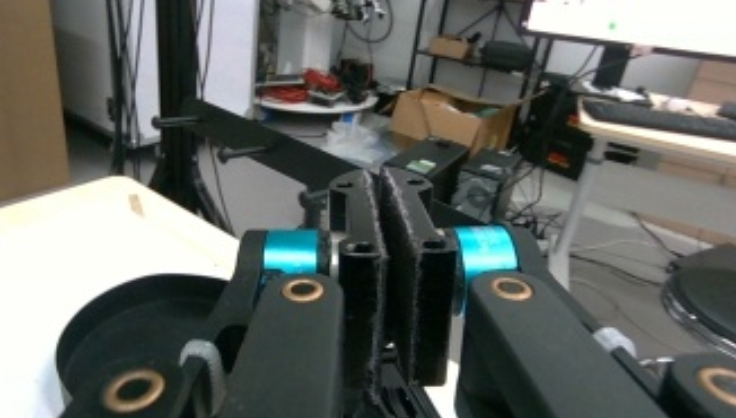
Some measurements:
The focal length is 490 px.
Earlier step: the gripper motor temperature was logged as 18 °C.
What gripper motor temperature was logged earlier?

The logged gripper motor temperature was 18 °C.

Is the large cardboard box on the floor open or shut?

The cardboard box is open.

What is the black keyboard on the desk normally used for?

It is normally used for typing on a computer.

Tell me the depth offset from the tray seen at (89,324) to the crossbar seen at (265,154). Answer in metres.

-0.07 m

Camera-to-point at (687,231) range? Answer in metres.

2.31 m

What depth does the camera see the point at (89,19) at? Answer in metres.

1.99 m

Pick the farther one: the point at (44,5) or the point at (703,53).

The point at (44,5)

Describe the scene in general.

A black robotic gripper with bright blue cylindrical parts fills the foreground, beside a pale tabletop with a round black dish-like object. Behind it is a cluttered workspace with a cardboard box, cables, shelving and a desk with a screen.

